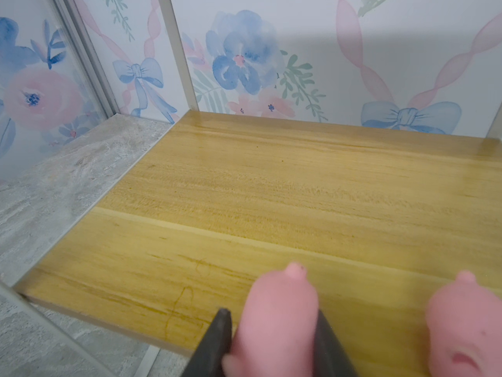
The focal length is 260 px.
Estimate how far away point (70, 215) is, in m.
0.411
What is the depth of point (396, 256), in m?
0.143
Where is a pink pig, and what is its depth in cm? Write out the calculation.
Pixel: (267, 364)
Endpoints: (234, 335), (314, 335)
Apparent size = 314 - 234 = 80 px
Actual size: about 2.4 cm
Depth = focal length * actual size / apparent size = 260 * 2.4 / 80 = 7.8 cm
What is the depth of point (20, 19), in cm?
50.2
